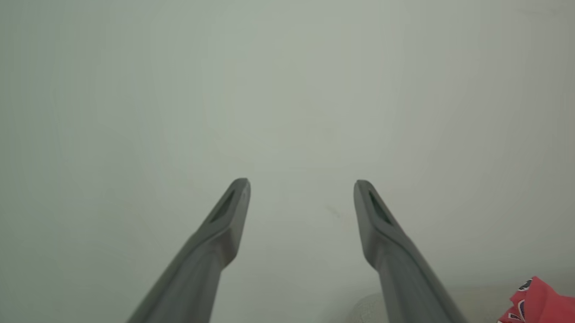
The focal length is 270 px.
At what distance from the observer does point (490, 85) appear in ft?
1.590

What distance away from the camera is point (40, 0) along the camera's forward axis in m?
0.509

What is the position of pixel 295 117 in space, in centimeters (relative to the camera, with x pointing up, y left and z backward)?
(8.7, -1.3, -52.2)

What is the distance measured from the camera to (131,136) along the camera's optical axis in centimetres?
54.3

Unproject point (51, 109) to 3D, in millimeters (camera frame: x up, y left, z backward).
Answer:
(105, 474, -542)

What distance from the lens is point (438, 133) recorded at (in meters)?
0.508

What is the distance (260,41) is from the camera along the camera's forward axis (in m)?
0.503

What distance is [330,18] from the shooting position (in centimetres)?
48.9

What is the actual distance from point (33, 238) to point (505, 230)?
1.042 metres

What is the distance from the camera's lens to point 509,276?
54.9 centimetres

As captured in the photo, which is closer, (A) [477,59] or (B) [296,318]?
(A) [477,59]

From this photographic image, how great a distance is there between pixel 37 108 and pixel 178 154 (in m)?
0.297

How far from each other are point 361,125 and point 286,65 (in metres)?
0.184

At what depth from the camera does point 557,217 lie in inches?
20.25

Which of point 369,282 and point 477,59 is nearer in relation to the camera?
point 477,59

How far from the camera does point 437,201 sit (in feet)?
1.744

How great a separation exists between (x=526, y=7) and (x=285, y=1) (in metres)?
0.452

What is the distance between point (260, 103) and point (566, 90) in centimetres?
61.1

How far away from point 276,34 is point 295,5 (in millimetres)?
62

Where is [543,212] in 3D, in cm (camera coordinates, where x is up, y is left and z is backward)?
(-10.9, -55.2, -51.5)
